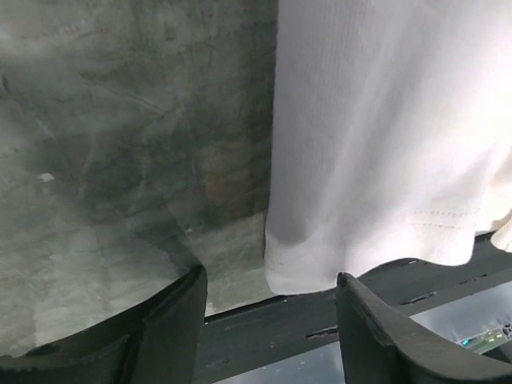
How much more forward travel do the fingers need to be level with the cloth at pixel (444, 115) (cm)? Round it. Spell it out.

one centimetre

Horizontal alignment with the cloth requires moving which way, left or right?

right

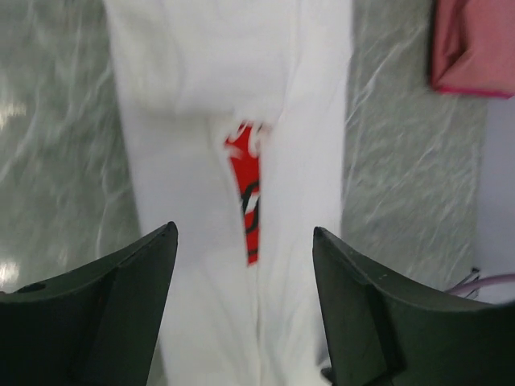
How much more forward travel do the fingers need to be level with the thin fabric at pixel (231, 86) (cm)? Round it. Spell it out.

nineteen centimetres

Horizontal alignment with the thin fabric at pixel (231, 86) requires moving which way, left or right?

left

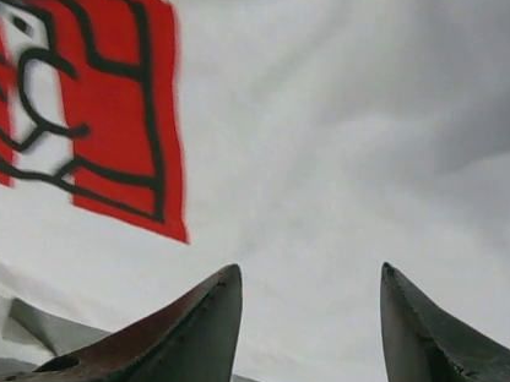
How much more forward travel do the fingers need to be level with the thin fabric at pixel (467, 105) (cm)? Round it. Spell it out.

five centimetres

Horizontal alignment with the thin fabric requires moving which way, left or right?

right

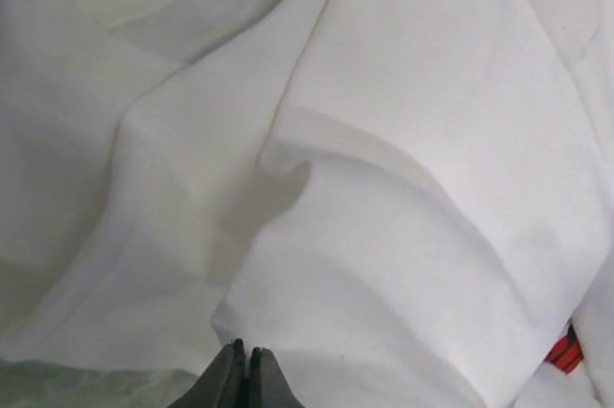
How much more forward travel do the fingers need to be level with the thin fabric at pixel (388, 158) (cm)? Round it. Spell it out.

eight centimetres

Horizontal alignment with the thin fabric requires moving which way, left or right?

right

